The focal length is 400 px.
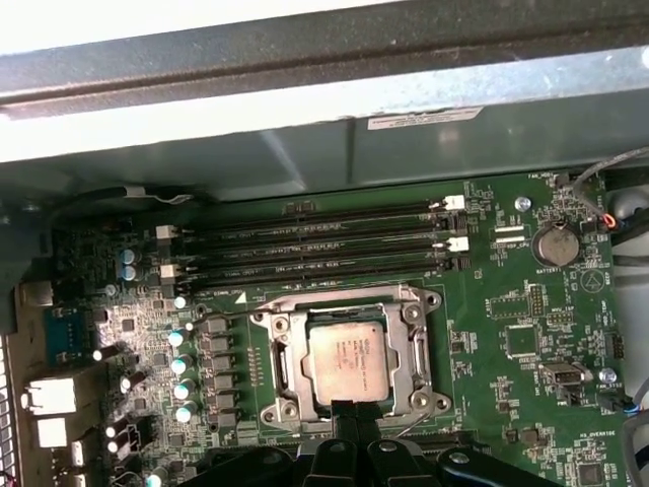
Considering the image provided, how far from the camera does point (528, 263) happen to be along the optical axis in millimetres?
211

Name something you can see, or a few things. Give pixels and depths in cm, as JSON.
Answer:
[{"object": "cpu cover", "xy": [418, 353], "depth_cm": 20.7}]

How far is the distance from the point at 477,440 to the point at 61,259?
0.813ft

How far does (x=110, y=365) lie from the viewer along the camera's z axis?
22.5 centimetres

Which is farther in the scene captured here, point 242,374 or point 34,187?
point 242,374

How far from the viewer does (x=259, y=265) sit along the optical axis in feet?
0.717

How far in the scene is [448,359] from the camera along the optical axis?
0.214 meters

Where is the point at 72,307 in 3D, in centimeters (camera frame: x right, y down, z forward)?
(-14.2, 3.3, 22.4)

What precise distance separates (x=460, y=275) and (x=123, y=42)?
0.187 meters

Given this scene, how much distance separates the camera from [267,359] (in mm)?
219

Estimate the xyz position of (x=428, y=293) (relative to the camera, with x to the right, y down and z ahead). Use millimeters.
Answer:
(55, 24, 213)

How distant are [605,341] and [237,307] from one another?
19.7 cm

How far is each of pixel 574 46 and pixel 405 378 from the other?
0.174 m

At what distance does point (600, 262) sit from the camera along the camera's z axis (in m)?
0.209

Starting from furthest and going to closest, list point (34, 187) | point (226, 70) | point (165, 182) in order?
1. point (165, 182)
2. point (34, 187)
3. point (226, 70)

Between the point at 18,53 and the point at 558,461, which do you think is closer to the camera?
the point at 18,53

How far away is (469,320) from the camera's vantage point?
21.3cm

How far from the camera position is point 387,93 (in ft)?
0.224
